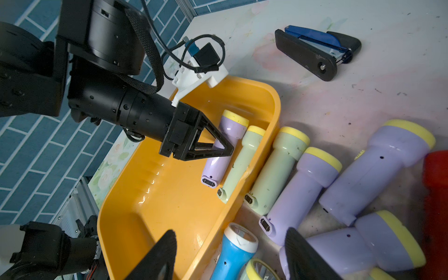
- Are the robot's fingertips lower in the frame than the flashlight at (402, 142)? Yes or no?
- yes
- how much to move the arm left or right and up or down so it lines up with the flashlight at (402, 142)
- right: 18.2 centimeters / up: 1.8 centimeters
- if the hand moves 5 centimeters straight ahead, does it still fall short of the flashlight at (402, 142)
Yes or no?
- yes
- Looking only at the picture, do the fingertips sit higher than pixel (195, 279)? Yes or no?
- yes
